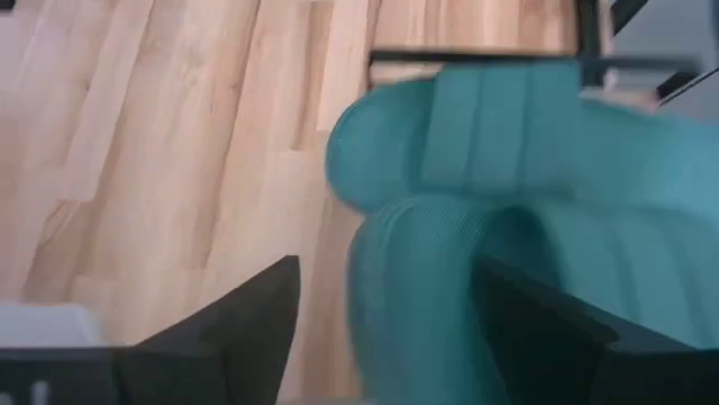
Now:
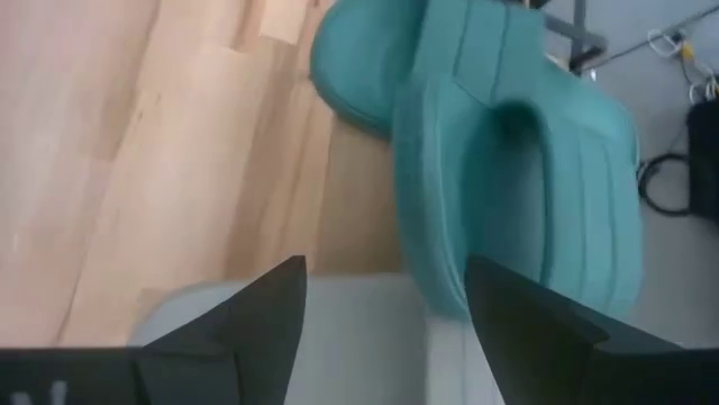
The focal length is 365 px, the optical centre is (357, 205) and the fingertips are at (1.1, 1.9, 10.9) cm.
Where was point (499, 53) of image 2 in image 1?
[523, 132]
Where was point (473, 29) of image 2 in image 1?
[489, 109]
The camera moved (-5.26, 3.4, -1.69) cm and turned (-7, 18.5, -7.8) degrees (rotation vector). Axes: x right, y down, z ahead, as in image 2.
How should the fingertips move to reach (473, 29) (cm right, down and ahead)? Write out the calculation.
Same point in image 1: (489, 109)
Lens distortion: small
Without the rotation = (489, 109) rotated by (7, -18.5, 7.8) degrees = (383, 78)
Disparity in x = 383 - 473 = -90 px
Pixels from centre = 383 - 357 = 26 px
Depth = (focal length * move right - pixels from centre * move ahead) / disparity = (365 * (-5.26) - 26 * (-1.69)) / (-90) = (-1919.9 - (-43.94)) / (-90) = -1875.96 / (-90) = 20.8 cm
Right of the camera = (x - centre x) * depth / focal length = (473 - 357) * 20.8 / 365 = 6.6 cm
Down from the camera = (y - centre y) * depth / focal length = (29 - 205) * 20.8 / 365 = -10.0 cm
From the fingertips = (right, down, depth) - fingertips = (6.6, -10.0, 20.8) - (1.1, 1.9, 10.9) = (5.5, -11.9, 9.9) cm
Between the fingers? no
